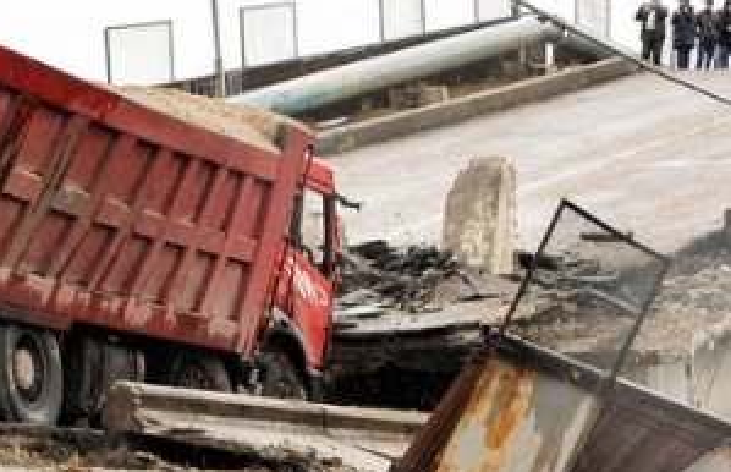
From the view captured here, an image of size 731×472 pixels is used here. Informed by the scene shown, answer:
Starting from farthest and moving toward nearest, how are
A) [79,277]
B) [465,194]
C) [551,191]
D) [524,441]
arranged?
[551,191] → [465,194] → [79,277] → [524,441]

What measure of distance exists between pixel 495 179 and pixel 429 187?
26.5 ft

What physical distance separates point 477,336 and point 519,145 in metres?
15.9

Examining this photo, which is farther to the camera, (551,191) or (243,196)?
(551,191)

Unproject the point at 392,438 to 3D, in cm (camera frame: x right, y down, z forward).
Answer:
(17, 130, 1392)

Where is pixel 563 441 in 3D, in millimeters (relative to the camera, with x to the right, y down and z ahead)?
(1001, 1038, 10982)

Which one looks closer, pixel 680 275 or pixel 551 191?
pixel 680 275

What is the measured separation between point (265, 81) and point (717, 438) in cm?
3182

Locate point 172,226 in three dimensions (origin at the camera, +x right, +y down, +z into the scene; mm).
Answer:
(-1279, -65, 14299)

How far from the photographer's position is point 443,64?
39.1 meters

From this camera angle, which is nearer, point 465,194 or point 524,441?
point 524,441

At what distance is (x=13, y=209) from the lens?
12.7 metres

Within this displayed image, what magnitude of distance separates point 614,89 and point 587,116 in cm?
402

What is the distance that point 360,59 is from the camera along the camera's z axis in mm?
43008

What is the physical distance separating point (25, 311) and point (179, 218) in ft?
5.58

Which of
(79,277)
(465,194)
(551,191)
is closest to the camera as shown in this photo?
(79,277)

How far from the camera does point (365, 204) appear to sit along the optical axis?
2774 centimetres

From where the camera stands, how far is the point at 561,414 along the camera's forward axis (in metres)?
10.9

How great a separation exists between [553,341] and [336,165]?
17169mm

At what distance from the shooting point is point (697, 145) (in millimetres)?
30799

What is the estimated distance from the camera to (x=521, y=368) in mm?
10775

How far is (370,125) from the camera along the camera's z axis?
1394 inches

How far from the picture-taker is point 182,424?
1040cm
